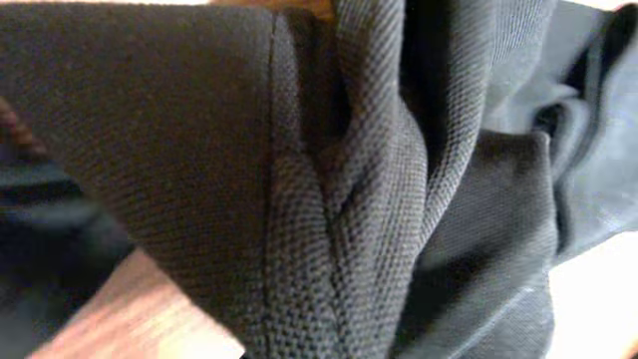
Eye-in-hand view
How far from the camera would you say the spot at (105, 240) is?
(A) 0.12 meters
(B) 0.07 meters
A
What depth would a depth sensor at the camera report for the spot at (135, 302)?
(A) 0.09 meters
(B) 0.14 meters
B
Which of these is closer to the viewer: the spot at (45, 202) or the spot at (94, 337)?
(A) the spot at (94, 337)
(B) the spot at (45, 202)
B
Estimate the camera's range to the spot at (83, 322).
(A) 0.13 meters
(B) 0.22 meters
A
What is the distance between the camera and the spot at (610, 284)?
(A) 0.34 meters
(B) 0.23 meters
A
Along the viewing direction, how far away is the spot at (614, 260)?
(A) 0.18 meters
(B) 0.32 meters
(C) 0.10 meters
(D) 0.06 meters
B
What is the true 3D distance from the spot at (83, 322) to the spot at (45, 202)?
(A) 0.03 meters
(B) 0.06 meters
B
